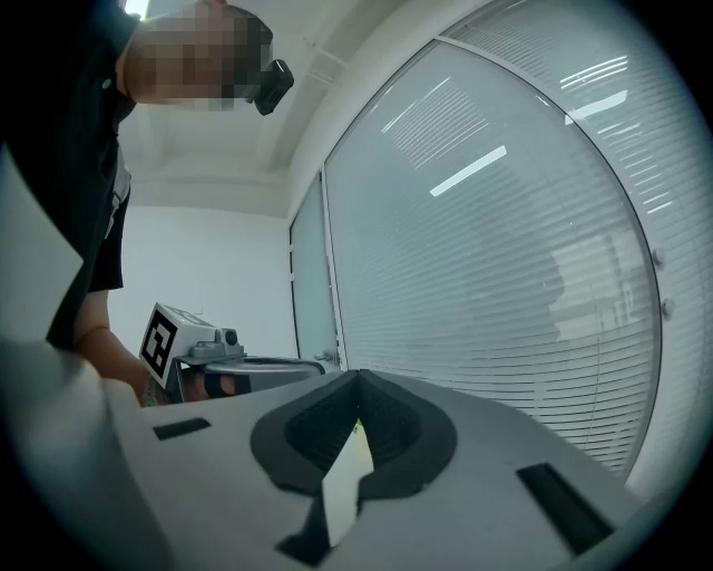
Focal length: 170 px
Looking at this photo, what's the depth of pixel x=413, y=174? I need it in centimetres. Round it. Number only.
52
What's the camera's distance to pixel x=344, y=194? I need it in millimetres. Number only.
867
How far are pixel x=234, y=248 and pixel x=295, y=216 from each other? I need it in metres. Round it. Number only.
0.72
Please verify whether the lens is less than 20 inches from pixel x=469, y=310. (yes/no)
yes
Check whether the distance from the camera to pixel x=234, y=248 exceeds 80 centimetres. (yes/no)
yes
